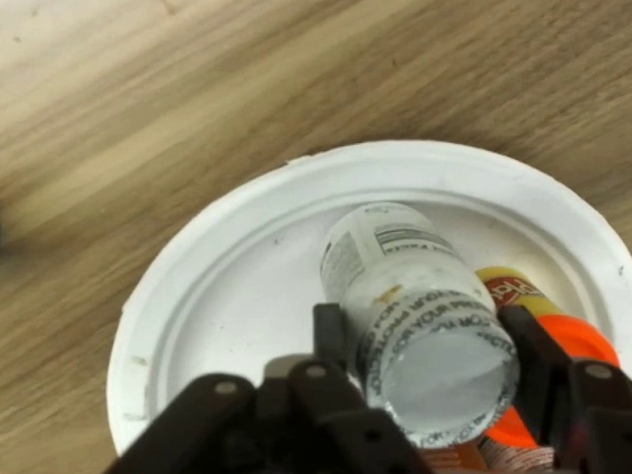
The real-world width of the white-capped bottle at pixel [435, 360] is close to 3.8 centimetres.
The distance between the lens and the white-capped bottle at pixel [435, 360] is 15.0 centimetres.
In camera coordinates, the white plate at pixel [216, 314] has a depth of 23.4 centimetres.
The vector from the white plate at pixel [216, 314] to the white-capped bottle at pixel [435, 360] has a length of 10.9 centimetres.
